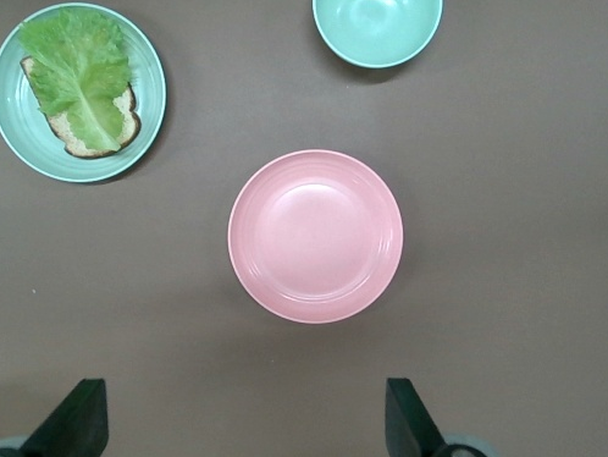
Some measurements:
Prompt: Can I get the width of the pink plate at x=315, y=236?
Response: Roughly 19.8 centimeters.

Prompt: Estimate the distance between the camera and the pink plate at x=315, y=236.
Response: Roughly 55.6 centimeters.

